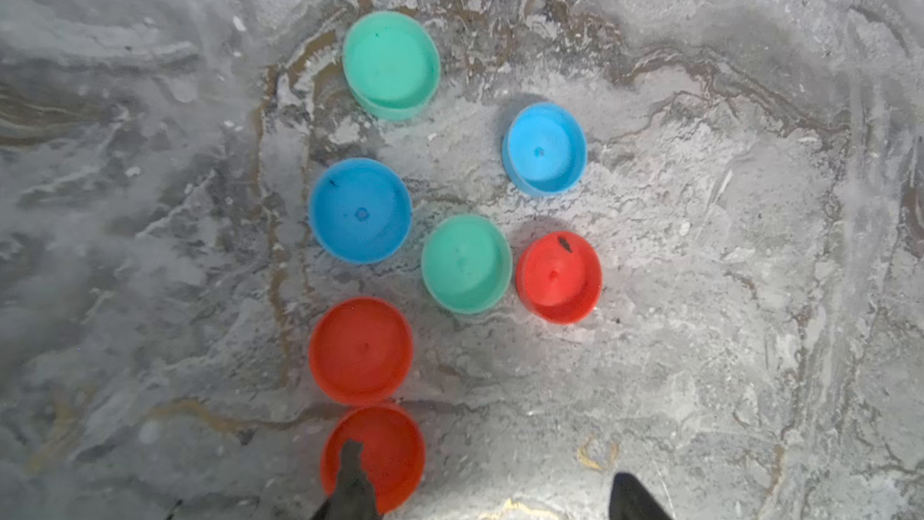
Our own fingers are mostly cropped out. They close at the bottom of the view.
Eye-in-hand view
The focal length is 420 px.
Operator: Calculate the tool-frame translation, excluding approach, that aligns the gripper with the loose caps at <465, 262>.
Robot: left by 0.3 inches, up by 1.2 inches
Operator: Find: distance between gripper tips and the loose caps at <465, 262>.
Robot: about 2.3 inches
